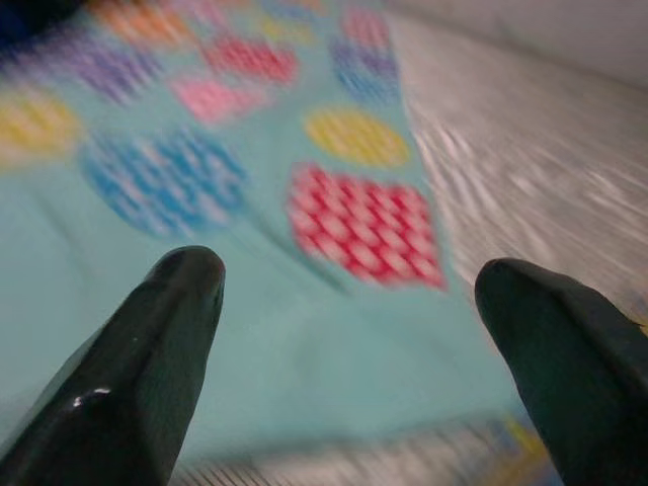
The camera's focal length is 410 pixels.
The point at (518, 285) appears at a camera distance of 3 in.
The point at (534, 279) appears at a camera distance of 3 in.
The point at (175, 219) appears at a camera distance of 13 in.
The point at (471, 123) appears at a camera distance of 28 in.
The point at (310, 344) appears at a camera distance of 10 in.
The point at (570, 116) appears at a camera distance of 36 in.
